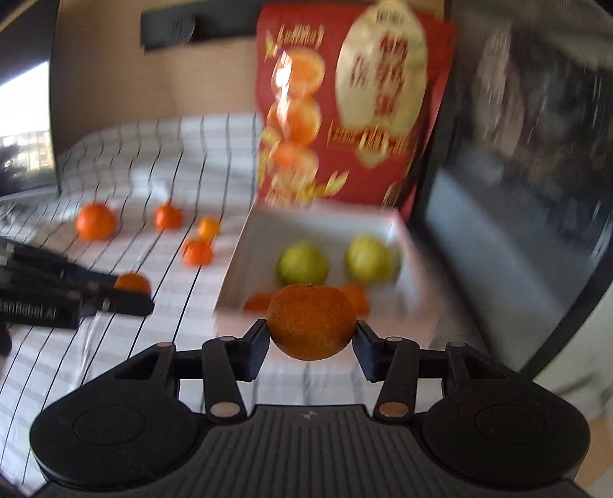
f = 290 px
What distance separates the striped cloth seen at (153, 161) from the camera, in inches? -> 18 inches.
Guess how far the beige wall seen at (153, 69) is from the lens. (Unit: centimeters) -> That's 38 centimeters.
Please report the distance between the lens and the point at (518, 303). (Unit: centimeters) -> Maybe 21 centimeters.
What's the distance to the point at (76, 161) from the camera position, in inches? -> That's 17 inches.
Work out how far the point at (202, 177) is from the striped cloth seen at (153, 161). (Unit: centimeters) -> I get 11 centimeters.
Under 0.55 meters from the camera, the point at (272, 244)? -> Yes
